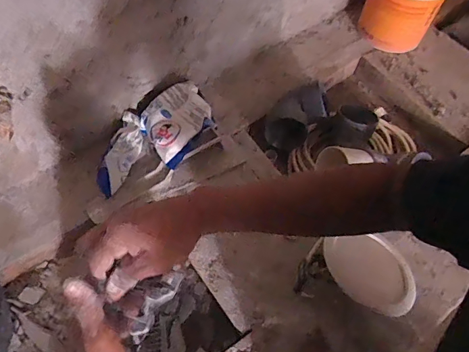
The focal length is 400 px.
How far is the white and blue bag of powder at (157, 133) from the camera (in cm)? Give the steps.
Opposite edges: (96, 176), (211, 110)
True size ~ 23.5 cm
Size in the image = sqrt((211 - 96)**2 + (176 - 110)**2) = 133 px
Depth = focal length * true size / size in the image = 400 * 23.5 / 133 = 70.7 cm
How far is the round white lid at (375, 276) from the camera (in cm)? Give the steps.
Opposite edges: (324, 238), (410, 310)
True size ~ 17.0 cm
Size in the image = sqrt((410 - 324)**2 + (310 - 238)**2) = 112 px
Depth = focal length * true size / size in the image = 400 * 17.0 / 112 = 60.7 cm
